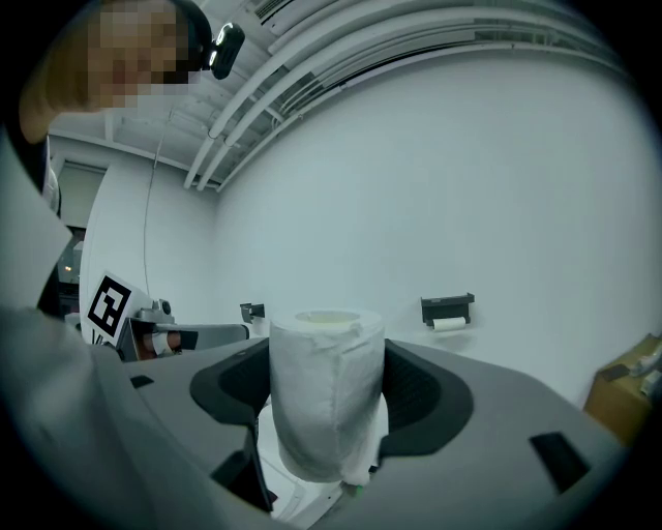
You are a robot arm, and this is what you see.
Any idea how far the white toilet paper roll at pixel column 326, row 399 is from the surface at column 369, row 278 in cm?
Between the white toilet paper roll at pixel column 326, row 399 and the surface at column 369, row 278, the distance is 62.9 centimeters.
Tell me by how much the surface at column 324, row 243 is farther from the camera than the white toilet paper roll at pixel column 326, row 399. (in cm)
The difference in camera distance, the surface at column 324, row 243 minus the white toilet paper roll at pixel column 326, row 399, is 75.2 centimeters.
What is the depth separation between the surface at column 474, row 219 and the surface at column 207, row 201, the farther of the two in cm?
From the viewpoint, the surface at column 207, row 201 is farther than the surface at column 474, row 219 by approximately 134.6 centimeters.
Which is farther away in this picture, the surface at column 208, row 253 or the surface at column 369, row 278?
Comparing the surface at column 369, row 278 and the surface at column 208, row 253, the more distant object is the surface at column 208, row 253.
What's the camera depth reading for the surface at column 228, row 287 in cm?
The surface at column 228, row 287 sits 140.6 centimeters from the camera.
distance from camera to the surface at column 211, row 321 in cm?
The depth of the surface at column 211, row 321 is 153.5 centimeters.
